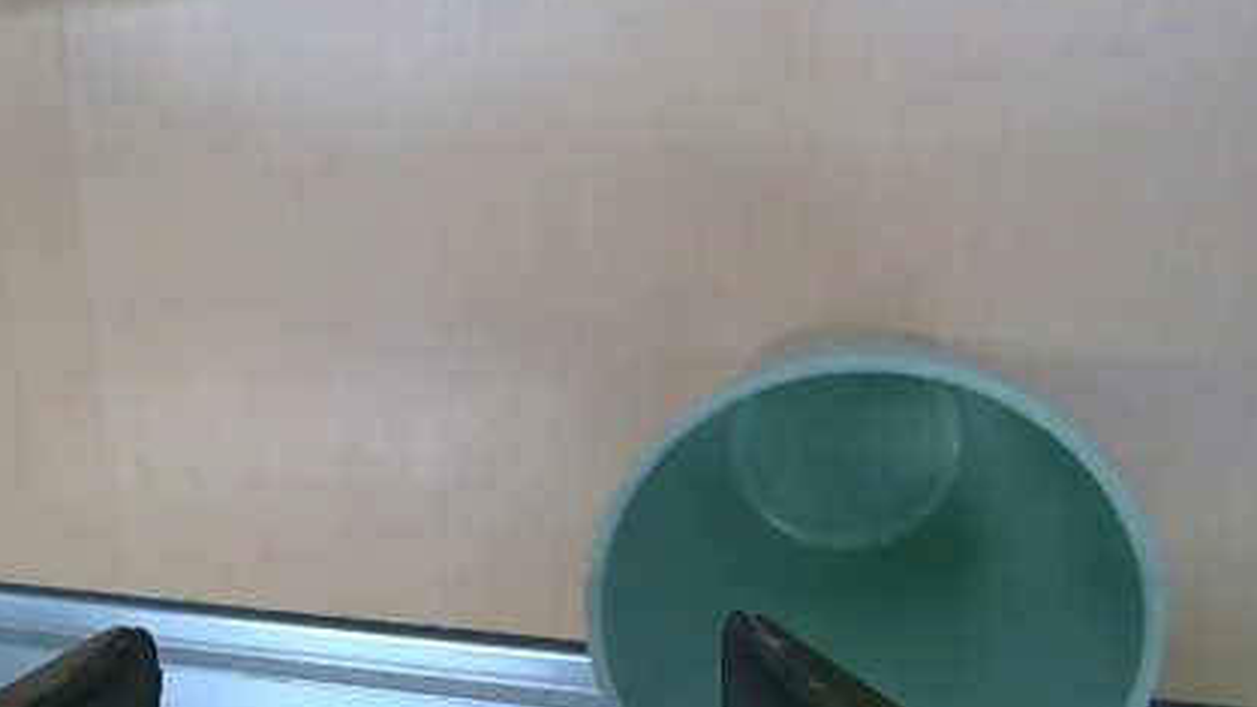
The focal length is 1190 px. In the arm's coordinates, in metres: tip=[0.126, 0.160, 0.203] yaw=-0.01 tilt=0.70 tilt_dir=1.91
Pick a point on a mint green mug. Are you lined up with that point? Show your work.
Mint green mug: pixel (879, 567)
Going straight down, the gripper lands at: (650, 423)
Gap right in the picture ≈ 0.061 m
Gap up in the picture ≈ -0.033 m
Picture right, in the arm's axes = (cos(yaw), sin(yaw)) = (cos(-0.01), sin(-0.01)) = (1.000, -0.010)
Picture up, in the arm's axes = (-sin(yaw), cos(yaw)) = (0.010, 1.000)
Move = gap right * picture right + gap up * picture up = 0.061 * (1.000, -0.010) + (-0.033) * (0.010, 1.000) = (0.061, -0.034) m
Target = tip + move = (0.126, 0.160) + (0.061, -0.034) = (0.187, 0.126) m
Length of the move = sqrt(0.061^2 + (-0.034)^2) = 0.070 m
Lined up (within 0.02 m)? 0.070 >= 0.02, so no
